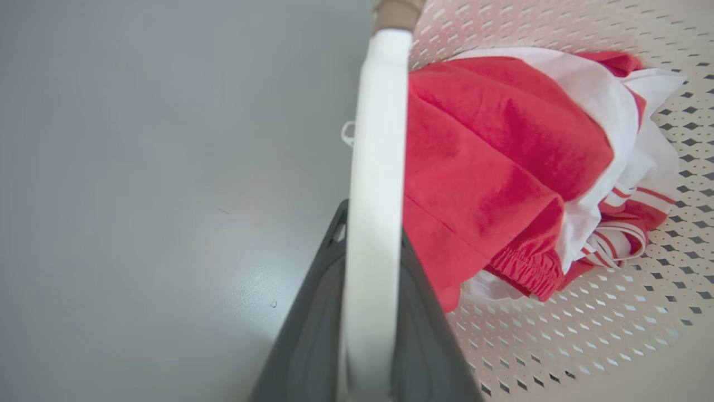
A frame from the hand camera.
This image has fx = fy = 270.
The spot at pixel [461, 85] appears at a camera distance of 138 millimeters.
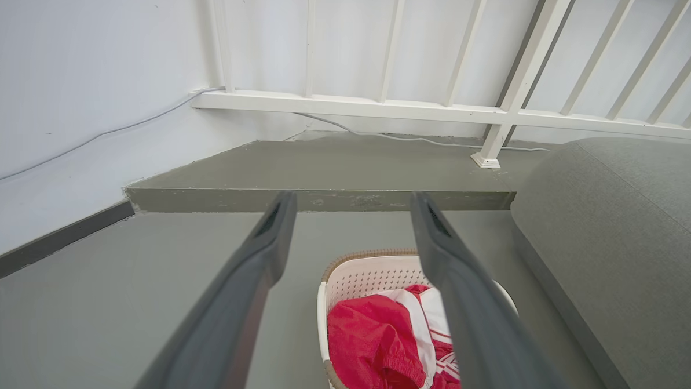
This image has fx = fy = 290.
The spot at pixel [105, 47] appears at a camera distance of 493 millimeters.
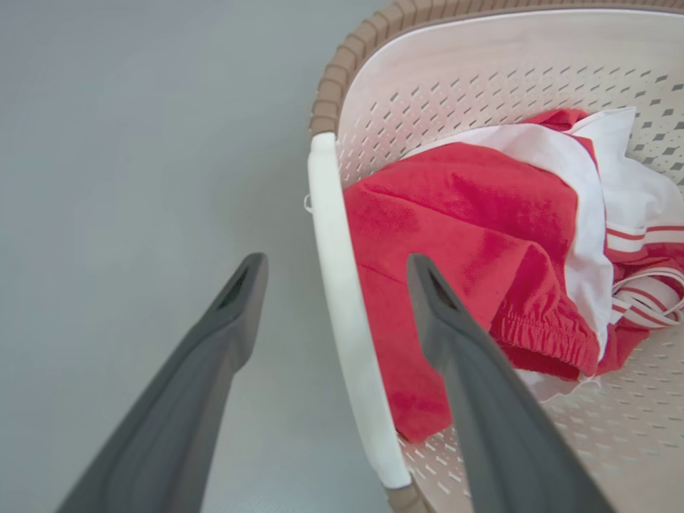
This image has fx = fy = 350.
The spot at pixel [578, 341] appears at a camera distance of 184 millimeters.
